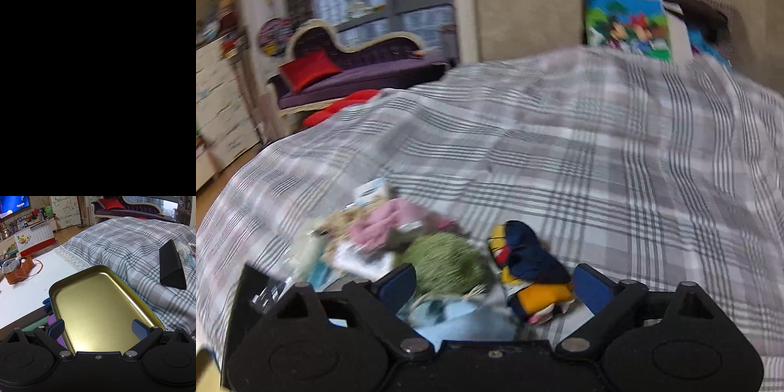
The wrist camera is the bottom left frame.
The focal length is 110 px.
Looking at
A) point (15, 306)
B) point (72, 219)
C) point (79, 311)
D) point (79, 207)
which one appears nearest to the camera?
point (79, 311)

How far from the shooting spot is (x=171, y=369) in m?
0.039

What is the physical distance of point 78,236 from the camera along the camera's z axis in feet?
1.766

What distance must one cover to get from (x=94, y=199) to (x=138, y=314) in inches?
100.21

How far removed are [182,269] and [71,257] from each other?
1.505ft

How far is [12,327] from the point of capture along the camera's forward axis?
300 mm

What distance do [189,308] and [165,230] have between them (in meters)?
0.464

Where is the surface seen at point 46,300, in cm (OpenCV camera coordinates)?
(-16.5, 2.1, 33.7)

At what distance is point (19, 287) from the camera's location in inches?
16.16

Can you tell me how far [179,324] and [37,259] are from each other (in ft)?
2.331

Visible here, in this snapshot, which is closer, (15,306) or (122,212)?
(15,306)

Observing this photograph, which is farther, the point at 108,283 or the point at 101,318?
the point at 108,283

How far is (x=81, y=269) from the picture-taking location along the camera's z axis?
0.431m

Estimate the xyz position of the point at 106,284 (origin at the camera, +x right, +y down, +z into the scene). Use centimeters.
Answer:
(2.7, -2.9, 34.2)

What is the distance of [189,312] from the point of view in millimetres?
170

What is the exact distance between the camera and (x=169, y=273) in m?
0.208

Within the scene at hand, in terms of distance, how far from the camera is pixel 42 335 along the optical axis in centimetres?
7.6

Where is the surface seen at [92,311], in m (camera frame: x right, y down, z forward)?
(-0.015, 0.045, 0.287)

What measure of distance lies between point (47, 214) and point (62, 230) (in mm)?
529

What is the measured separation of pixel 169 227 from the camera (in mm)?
439

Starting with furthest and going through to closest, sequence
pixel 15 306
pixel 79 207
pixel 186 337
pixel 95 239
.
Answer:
pixel 79 207 → pixel 95 239 → pixel 15 306 → pixel 186 337

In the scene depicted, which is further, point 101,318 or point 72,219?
point 72,219

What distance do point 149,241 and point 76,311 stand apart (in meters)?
0.363
